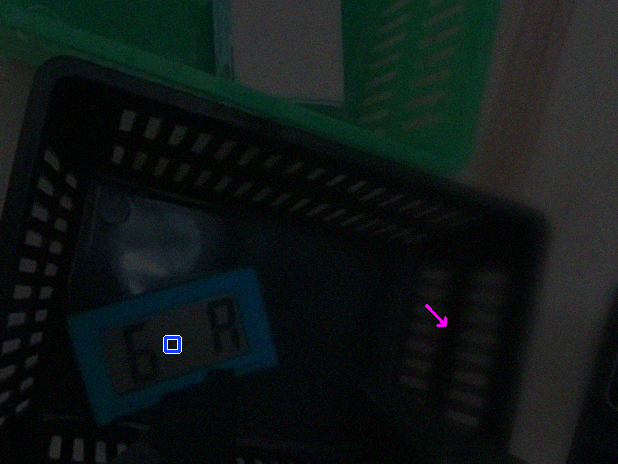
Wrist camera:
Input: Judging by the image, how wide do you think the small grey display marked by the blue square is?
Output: 2.1 centimetres
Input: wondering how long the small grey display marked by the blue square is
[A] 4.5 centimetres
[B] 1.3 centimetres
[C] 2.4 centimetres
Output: A
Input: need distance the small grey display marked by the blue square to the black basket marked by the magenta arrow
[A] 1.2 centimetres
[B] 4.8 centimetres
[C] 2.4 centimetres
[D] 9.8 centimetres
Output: D
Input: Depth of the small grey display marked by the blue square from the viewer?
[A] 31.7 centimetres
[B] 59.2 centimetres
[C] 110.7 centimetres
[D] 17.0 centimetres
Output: D
